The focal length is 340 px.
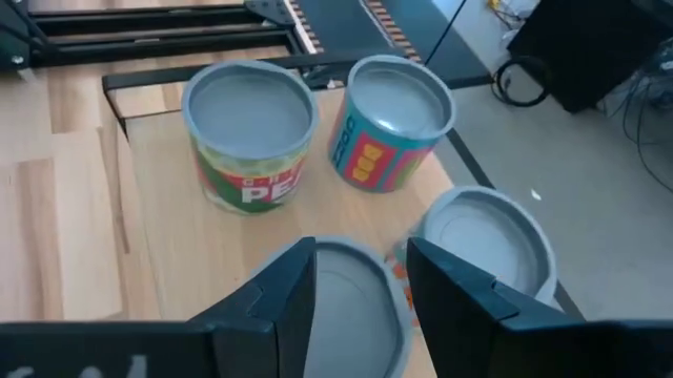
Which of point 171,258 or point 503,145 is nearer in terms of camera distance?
point 171,258

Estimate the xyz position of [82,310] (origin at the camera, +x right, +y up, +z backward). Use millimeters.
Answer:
(-211, -101, -284)

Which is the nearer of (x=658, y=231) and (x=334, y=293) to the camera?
(x=334, y=293)

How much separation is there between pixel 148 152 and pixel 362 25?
6.895 feet

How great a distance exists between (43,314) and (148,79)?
22.8cm

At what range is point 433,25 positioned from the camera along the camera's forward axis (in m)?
2.218

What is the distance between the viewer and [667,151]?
2049mm

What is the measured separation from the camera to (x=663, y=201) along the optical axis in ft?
5.990

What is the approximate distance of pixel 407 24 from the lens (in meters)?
2.159

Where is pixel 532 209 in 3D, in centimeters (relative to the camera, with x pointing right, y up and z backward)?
(93.6, -8.9, -160.5)

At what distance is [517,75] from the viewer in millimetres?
2109

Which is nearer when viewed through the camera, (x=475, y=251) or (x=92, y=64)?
(x=475, y=251)

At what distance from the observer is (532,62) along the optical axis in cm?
197.5

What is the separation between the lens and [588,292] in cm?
144.3

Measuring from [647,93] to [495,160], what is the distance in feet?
4.806

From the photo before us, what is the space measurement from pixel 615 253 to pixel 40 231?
2.044 metres

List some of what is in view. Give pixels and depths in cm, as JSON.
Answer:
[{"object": "blue-and-red can", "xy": [389, 124], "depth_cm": 18.3}, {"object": "grey-lidded can", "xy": [489, 239], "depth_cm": 16.5}, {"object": "peach-labelled can", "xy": [352, 305], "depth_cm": 13.3}, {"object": "green-labelled can", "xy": [249, 131], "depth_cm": 16.9}]

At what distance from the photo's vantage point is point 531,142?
1.846 meters
